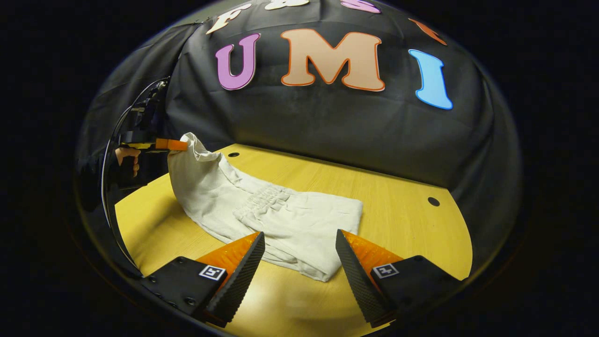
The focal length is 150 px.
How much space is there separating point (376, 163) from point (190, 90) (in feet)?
3.44

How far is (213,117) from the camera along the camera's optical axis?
689 millimetres

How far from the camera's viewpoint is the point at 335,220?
0.28m

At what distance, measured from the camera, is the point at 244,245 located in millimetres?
111

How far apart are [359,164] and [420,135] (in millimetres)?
273

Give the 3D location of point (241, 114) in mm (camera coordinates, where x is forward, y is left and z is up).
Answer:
(598, 264, 295)

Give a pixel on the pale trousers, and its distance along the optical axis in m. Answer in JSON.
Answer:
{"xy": [280, 219], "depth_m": 0.294}

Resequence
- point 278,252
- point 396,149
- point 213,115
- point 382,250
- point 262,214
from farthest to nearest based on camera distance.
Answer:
point 213,115 → point 396,149 → point 262,214 → point 278,252 → point 382,250

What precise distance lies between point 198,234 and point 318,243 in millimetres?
259

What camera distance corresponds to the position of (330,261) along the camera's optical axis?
19.6 cm

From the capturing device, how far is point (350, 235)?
12.8 cm

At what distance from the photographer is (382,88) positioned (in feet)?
1.19

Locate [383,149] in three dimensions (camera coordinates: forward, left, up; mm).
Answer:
(472, -298, 91)

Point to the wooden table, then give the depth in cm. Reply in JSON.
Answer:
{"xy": [398, 210], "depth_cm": 34.4}

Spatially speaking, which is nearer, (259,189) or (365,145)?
(259,189)

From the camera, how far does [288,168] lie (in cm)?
56.0

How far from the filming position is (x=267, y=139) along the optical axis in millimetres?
628

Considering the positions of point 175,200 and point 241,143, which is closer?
point 175,200

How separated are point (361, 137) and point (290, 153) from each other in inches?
12.60
